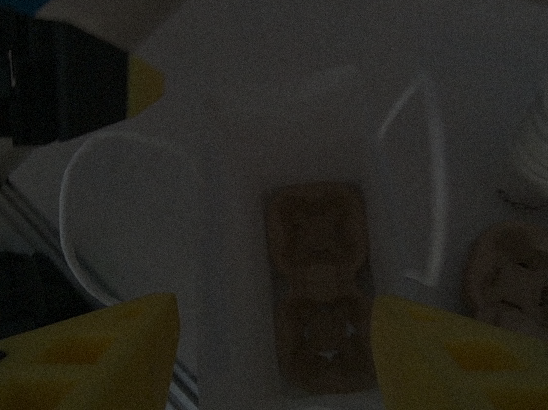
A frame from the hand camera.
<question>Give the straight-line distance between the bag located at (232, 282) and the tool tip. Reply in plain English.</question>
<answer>The straight-line distance between the gripper tips and the bag located at (232, 282) is 205 millimetres.</answer>
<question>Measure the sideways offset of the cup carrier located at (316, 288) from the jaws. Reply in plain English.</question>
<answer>With respect to the gripper tips, the lateral displacement of the cup carrier located at (316, 288) is 45 millimetres right.</answer>
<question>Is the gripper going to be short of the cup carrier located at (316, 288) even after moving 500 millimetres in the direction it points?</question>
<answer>No</answer>
